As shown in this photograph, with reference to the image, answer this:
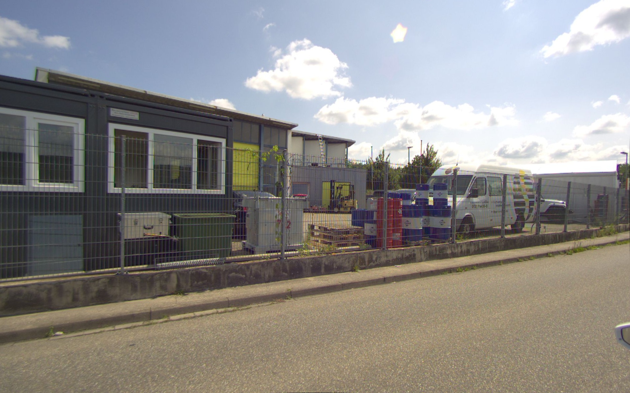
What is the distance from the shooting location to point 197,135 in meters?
6.08

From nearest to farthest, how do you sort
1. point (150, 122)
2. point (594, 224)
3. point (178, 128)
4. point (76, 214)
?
point (76, 214) → point (150, 122) → point (178, 128) → point (594, 224)

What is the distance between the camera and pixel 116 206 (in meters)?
5.15

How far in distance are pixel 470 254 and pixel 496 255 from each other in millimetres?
763

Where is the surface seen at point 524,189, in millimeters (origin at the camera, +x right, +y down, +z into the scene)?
(6927, -298, 10784)

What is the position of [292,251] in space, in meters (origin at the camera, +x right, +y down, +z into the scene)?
(-0.48, 0.96, 6.12)

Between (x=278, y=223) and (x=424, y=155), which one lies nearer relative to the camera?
(x=278, y=223)

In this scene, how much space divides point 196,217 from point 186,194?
847 mm

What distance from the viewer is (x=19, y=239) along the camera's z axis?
4.29m

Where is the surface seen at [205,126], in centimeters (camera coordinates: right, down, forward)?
(-213, -133, 617)

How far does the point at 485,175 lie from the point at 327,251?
5736mm

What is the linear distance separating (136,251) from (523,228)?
11.3 metres

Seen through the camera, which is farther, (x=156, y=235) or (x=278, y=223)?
(x=278, y=223)

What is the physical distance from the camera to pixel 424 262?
7244 mm

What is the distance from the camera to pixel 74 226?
14.7 feet

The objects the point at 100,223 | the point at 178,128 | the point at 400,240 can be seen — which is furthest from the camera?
the point at 400,240

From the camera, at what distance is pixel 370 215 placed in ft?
26.3

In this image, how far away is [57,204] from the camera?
4398 millimetres

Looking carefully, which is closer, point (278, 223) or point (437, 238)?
point (278, 223)

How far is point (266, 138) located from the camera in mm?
26023

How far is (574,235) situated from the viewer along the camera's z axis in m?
12.6

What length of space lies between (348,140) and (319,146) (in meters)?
3.78

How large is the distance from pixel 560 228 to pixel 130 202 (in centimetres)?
1438
